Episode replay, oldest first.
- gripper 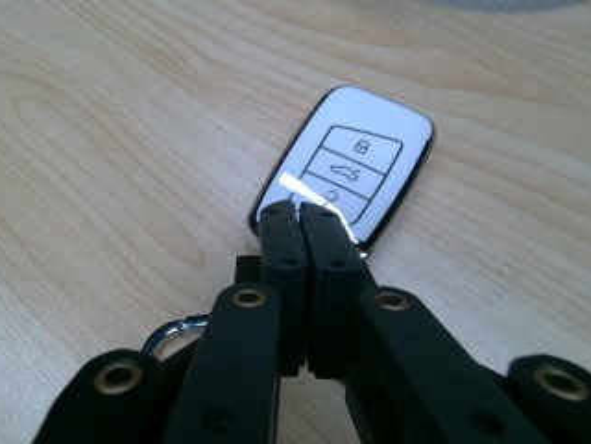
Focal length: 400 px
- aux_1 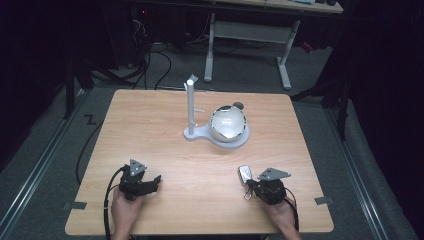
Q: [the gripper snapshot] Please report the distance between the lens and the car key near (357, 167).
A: 13.0cm
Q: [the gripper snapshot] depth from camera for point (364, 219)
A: 12.4cm
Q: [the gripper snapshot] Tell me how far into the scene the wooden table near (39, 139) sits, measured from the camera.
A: 13.9cm
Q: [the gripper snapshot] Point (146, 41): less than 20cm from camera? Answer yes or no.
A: yes
